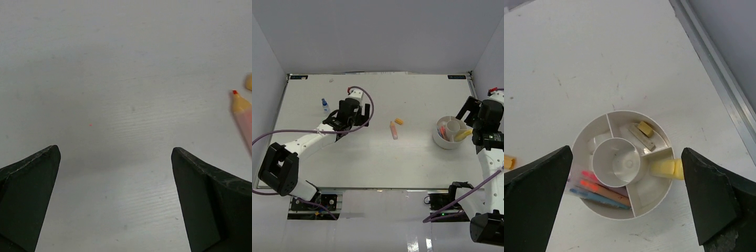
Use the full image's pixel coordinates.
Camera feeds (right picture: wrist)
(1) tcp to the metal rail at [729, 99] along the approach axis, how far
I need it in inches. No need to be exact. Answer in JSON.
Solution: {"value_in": 8}
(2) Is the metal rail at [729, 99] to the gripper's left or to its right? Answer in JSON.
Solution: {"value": "right"}
